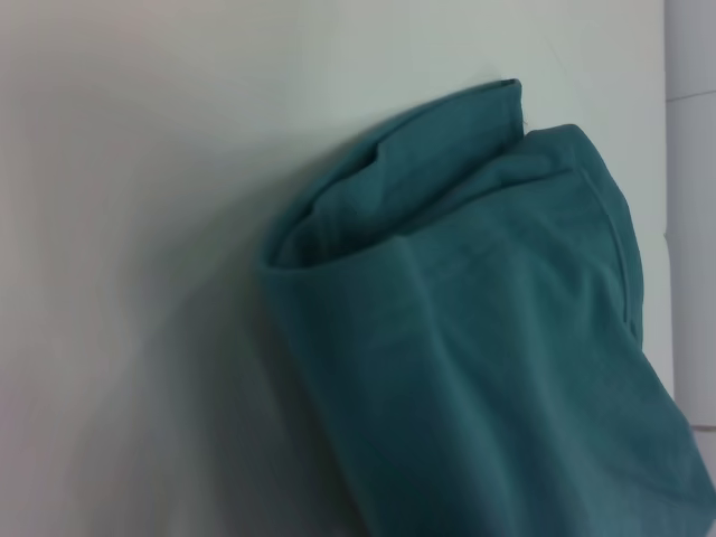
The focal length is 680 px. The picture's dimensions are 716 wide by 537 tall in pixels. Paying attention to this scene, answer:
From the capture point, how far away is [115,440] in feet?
0.51

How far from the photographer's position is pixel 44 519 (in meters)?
0.14

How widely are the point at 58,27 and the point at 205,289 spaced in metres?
0.07

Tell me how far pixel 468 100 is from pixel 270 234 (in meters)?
0.16

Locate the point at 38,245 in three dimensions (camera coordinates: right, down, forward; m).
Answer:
(-0.066, -0.006, 0.145)

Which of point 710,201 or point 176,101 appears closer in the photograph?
point 176,101

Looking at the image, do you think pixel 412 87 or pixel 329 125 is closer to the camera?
pixel 329 125

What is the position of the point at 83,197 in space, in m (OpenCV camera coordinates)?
(-0.060, -0.017, 0.154)

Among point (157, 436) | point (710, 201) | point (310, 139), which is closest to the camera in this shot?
point (157, 436)

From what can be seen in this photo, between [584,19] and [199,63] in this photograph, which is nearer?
[199,63]

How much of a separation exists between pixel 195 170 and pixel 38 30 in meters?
0.05

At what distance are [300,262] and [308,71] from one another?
65mm

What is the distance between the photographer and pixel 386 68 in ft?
0.88

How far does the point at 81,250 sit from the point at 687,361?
701mm

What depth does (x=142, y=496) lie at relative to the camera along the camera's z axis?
16.1 centimetres

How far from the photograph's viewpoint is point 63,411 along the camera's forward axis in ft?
0.48

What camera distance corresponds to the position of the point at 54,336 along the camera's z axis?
14.6 centimetres

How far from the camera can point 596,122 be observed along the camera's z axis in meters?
0.53

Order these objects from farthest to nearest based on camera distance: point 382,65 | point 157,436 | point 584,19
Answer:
point 584,19 > point 382,65 > point 157,436

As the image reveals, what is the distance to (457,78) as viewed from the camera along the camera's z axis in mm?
321

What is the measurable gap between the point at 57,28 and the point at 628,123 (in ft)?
1.84

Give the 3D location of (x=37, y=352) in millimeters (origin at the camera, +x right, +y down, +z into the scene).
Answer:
(-65, 17, 143)

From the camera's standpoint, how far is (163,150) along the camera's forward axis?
17.4cm
